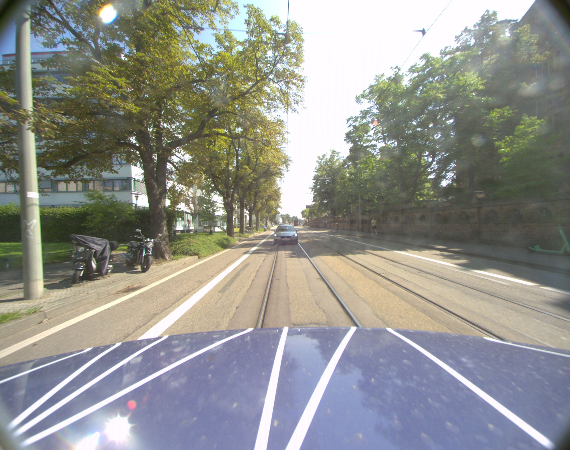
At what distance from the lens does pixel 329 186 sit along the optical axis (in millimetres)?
50701

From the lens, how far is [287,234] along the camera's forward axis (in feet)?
46.1

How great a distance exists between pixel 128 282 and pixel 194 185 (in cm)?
583

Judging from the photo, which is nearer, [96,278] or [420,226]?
[96,278]

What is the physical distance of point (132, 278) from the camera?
6597 millimetres

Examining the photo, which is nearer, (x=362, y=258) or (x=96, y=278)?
(x=96, y=278)

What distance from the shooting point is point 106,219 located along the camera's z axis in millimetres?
16906

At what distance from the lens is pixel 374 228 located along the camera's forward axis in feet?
70.4

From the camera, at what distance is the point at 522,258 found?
773 centimetres

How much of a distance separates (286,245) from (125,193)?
21026 millimetres

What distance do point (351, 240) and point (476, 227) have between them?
848 centimetres

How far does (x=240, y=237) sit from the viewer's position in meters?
25.0

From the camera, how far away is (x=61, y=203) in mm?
22949

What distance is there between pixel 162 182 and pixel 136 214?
37.6ft

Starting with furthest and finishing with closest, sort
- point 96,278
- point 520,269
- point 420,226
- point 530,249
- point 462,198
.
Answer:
1. point 462,198
2. point 420,226
3. point 530,249
4. point 520,269
5. point 96,278

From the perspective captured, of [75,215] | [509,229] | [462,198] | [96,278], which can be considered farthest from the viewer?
[462,198]

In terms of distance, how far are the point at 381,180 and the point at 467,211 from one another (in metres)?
8.52

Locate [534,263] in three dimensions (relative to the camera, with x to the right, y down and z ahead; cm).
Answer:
(875, 126, 704)

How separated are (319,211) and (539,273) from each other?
2486 inches

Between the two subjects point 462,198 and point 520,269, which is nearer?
point 520,269

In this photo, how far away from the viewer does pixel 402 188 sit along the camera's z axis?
68.4ft

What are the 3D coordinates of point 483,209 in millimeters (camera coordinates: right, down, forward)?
(10456, -937, 10608)

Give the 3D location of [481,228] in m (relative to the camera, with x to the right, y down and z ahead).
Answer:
(10.45, 0.05, 10.72)
